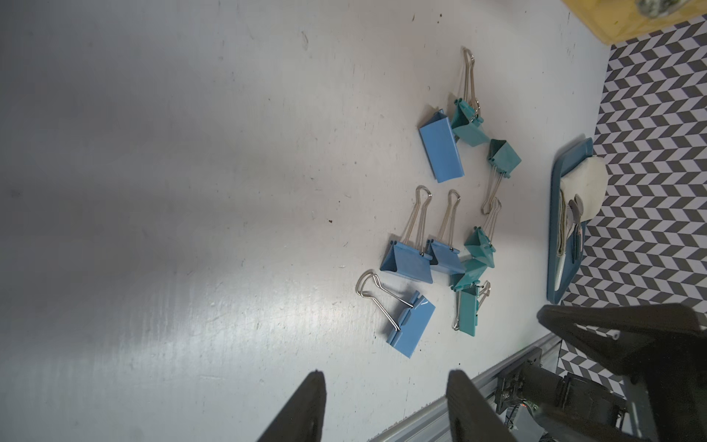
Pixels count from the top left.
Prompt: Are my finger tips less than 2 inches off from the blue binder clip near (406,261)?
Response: no

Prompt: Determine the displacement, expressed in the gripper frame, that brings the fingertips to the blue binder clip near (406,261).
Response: 1.1 inches right, 1.0 inches down, 4.7 inches forward

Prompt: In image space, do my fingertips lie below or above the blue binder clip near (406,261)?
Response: below

